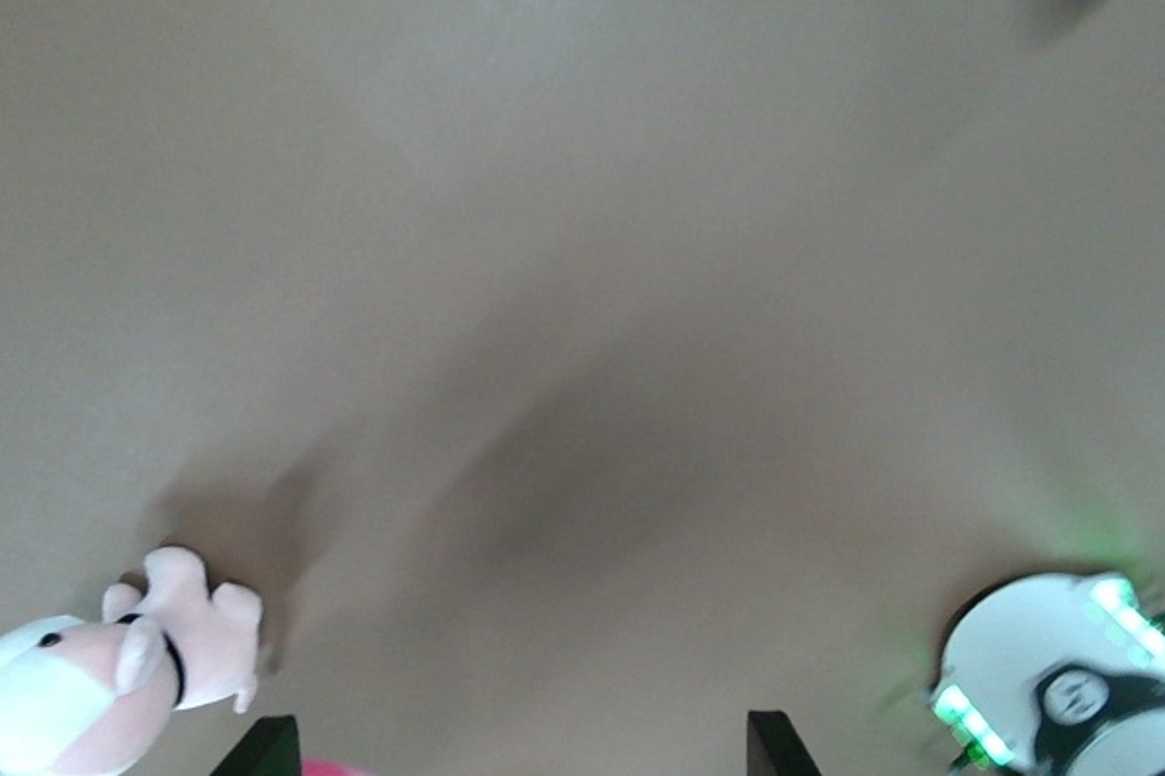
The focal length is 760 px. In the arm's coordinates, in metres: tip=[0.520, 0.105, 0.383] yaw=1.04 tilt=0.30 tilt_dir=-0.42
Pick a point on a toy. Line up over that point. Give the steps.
Toy: pixel (71, 694)
Spot straight below the gripper: (530, 305)
Error right in the image ≈ -0.277 m
Error up in the image ≈ -0.188 m
Image right, in the arm's axes = (cos(yaw), sin(yaw)) = (cos(1.04), sin(1.04)) = (0.506, 0.862)
Image up, in the arm's axes = (-sin(yaw), cos(yaw)) = (-0.862, 0.506)
Move = error right * image right + error up * image up = -0.277 * (0.506, 0.862) + (-0.188) * (-0.862, 0.506) = (0.022, -0.334) m
Goal = tip + move = (0.520, 0.105) + (0.022, -0.334) = (0.542, -0.229) m
Distance to move = sqrt(0.022^2 + (-0.334)^2) = 0.335 m
Lined up before the move (within 0.02 m)? 0.335 >= 0.02, so no
